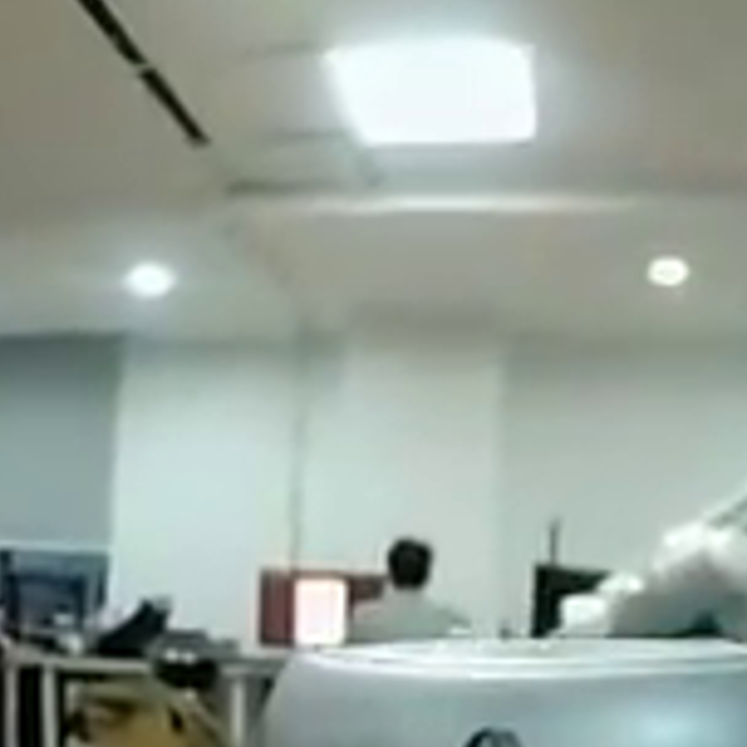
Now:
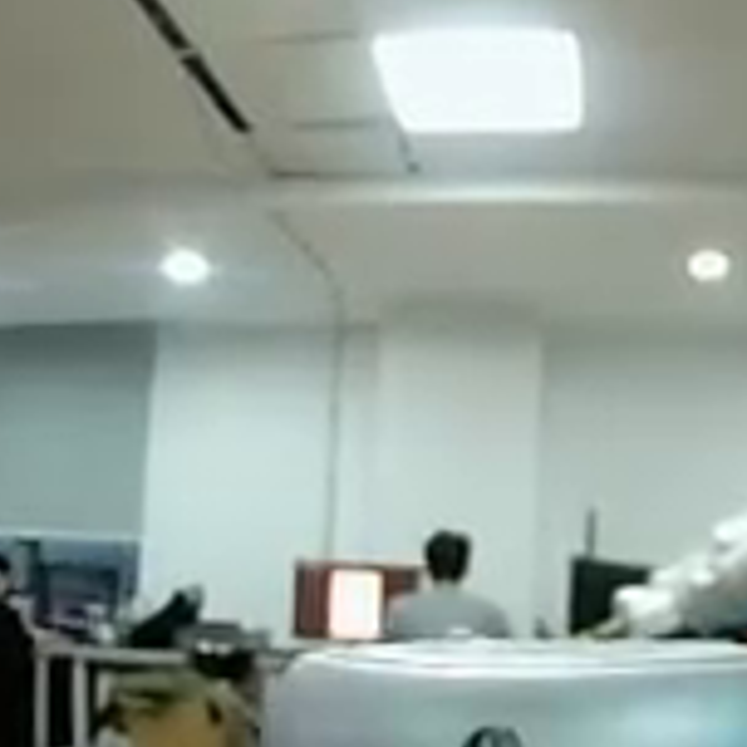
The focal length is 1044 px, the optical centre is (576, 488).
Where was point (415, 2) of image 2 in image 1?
[368, 16]
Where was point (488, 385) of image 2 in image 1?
[452, 394]
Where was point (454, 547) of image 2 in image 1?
[417, 555]
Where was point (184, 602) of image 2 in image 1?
[151, 611]
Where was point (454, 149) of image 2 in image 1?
[412, 160]
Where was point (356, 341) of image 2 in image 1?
[319, 351]
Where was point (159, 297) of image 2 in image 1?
[124, 309]
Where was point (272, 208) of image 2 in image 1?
[233, 220]
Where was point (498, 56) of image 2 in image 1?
[453, 69]
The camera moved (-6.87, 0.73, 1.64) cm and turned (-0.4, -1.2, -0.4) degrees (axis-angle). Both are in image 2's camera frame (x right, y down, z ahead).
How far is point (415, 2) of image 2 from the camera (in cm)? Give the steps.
Match in image 1: (368, 16)
Lens distortion: too large to triangulate
Estimated depth: about 263.0 cm
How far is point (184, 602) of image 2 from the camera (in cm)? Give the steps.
Match in image 1: (151, 611)
Lens distortion: too large to triangulate
Estimated depth: about 472.0 cm
